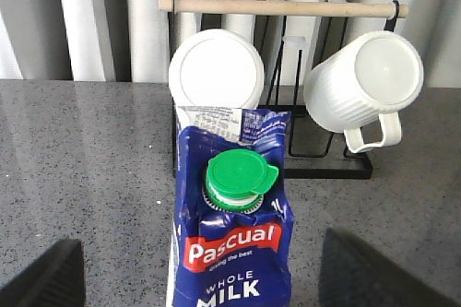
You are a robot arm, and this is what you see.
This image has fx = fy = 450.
* **the cup near (x=368, y=80) aperture needed:** 111 millimetres
* **the cup near (x=368, y=80) depth:** 403 millimetres
